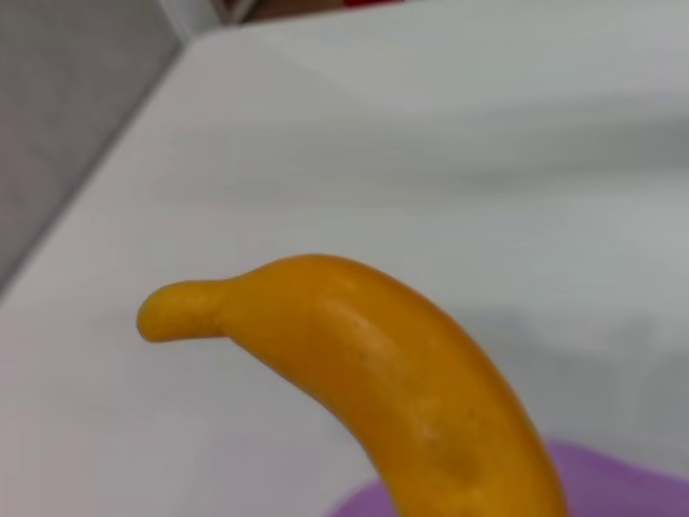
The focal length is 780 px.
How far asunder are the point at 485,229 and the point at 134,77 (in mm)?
442

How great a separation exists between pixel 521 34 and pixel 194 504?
40.1cm

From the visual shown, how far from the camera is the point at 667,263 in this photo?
1.313ft

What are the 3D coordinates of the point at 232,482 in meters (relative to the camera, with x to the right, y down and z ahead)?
(-0.056, 0.113, 0.393)

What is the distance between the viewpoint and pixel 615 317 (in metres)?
0.386

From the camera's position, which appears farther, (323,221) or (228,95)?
(228,95)

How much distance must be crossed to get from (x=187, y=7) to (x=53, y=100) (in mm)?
214

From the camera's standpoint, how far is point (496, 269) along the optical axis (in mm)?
432

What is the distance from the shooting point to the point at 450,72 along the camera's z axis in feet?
1.899

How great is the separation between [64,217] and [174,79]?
0.185 meters

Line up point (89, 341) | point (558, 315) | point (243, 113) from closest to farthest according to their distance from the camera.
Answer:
point (558, 315)
point (89, 341)
point (243, 113)

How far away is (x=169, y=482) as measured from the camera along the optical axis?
0.406m

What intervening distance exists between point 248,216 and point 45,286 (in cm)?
16.0

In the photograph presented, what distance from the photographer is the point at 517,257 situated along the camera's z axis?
0.433 m

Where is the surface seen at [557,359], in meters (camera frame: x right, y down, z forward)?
(0.101, 0.048, 0.380)

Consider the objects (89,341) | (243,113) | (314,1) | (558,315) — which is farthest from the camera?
(314,1)

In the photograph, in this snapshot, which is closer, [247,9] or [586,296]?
[586,296]

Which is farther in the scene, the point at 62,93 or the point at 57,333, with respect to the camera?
the point at 62,93

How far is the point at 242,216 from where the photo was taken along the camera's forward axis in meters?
0.544

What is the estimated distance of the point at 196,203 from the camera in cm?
57.5

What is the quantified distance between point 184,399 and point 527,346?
0.626ft

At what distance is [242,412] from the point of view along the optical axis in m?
0.420

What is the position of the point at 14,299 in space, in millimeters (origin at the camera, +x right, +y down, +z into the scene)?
(-242, 30, 569)
